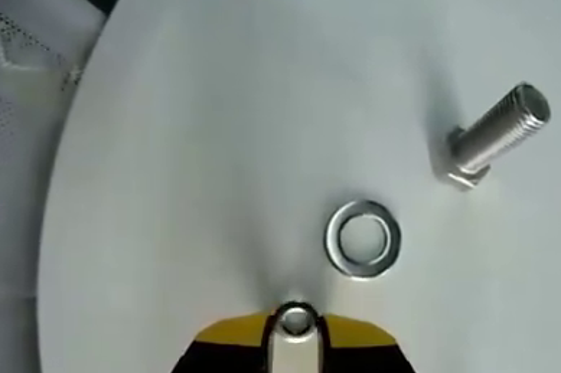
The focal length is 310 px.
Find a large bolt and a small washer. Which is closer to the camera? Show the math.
Large bolt: pixel (519, 115), depth ≈ 8.4 cm
Small washer: pixel (378, 264), depth ≈ 12.7 cm
Compare the depths: 8.4 < 12.7
Answer: large bolt
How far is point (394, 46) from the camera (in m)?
0.17
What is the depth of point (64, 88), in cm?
16.3
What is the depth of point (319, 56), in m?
0.16
